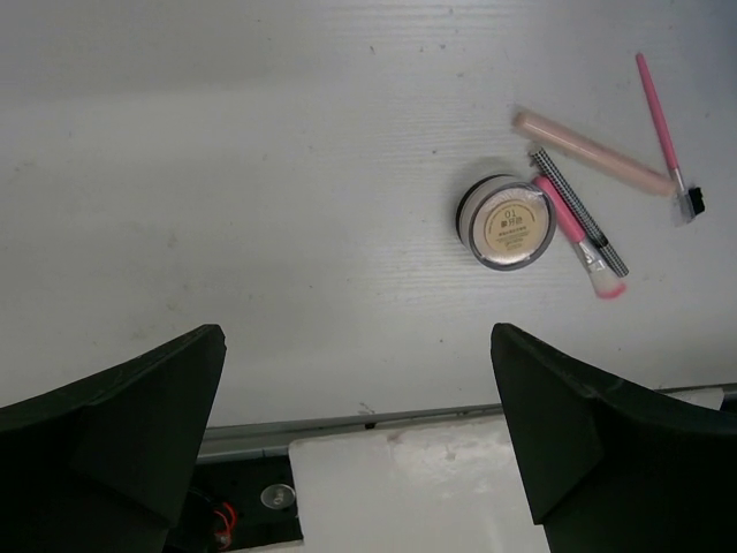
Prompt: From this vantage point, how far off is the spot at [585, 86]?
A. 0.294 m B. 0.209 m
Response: A

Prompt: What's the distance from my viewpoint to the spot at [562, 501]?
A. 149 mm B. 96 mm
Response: B

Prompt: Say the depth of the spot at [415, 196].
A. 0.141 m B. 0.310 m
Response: B

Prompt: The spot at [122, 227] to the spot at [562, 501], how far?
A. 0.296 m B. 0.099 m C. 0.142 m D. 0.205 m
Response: A

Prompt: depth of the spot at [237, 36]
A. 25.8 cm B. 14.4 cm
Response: A

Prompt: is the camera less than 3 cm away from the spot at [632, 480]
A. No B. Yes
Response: A

